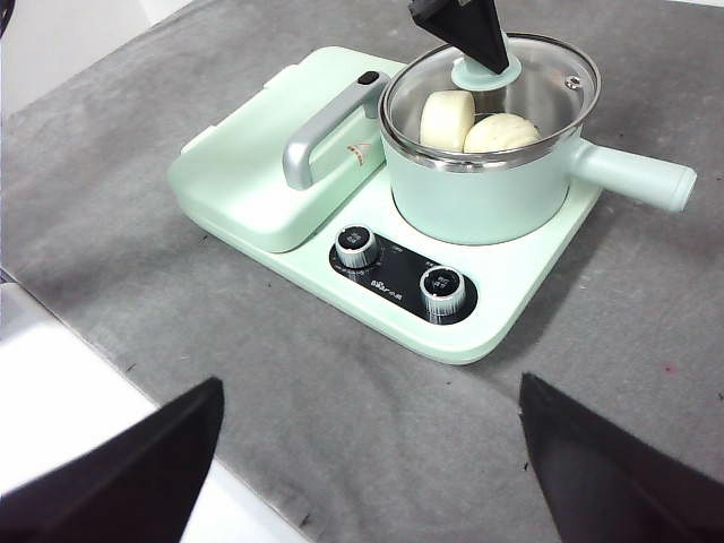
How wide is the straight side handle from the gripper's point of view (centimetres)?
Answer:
2.8 cm
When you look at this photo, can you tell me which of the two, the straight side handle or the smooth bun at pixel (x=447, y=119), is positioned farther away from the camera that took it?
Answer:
The smooth bun
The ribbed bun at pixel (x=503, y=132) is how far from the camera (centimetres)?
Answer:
39.0 cm
